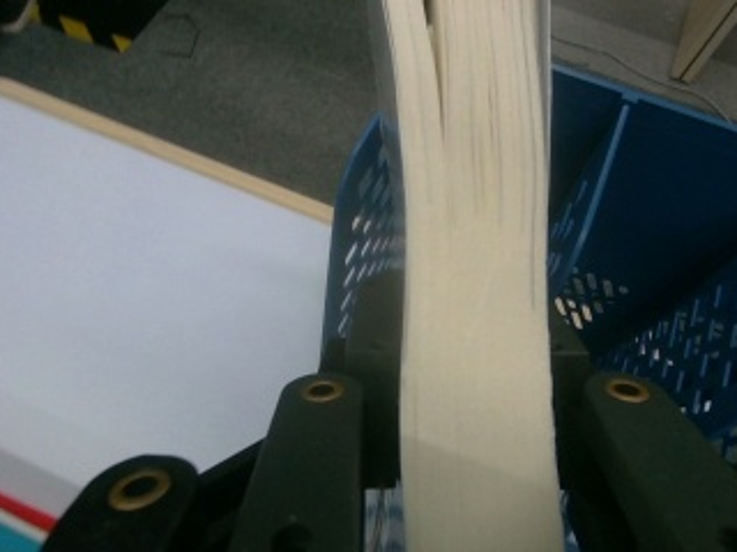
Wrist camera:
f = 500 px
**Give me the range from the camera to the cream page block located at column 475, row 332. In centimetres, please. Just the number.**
7.4

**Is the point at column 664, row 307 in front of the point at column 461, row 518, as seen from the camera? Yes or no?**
no

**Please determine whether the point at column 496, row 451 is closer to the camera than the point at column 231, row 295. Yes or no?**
yes

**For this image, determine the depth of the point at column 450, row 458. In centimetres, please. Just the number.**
7.0

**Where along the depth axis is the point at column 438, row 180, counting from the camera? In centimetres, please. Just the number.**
7.8

